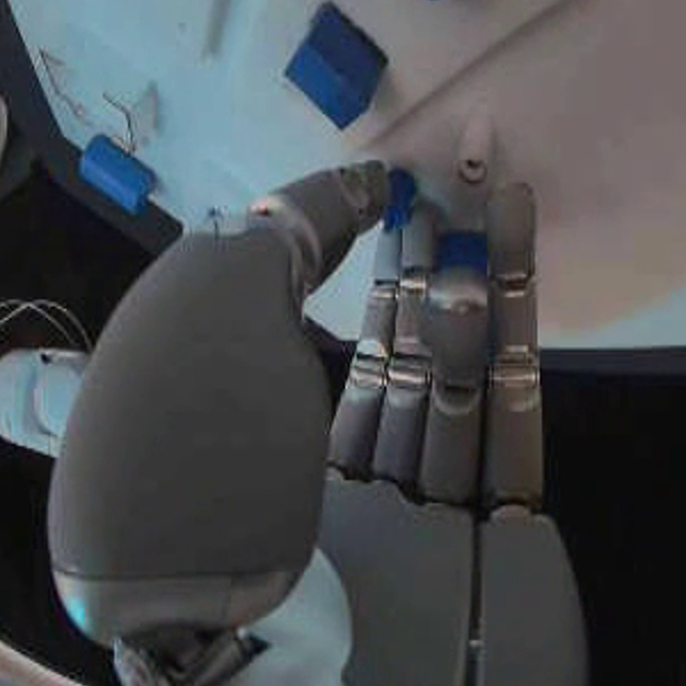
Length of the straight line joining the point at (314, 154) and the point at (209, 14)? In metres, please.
0.061 m

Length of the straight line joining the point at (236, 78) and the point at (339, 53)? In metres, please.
0.060 m

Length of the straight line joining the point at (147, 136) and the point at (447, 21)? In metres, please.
0.193 m

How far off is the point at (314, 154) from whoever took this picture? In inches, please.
4.7 in

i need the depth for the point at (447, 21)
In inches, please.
2.1 in

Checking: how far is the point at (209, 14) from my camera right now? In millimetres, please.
70 mm

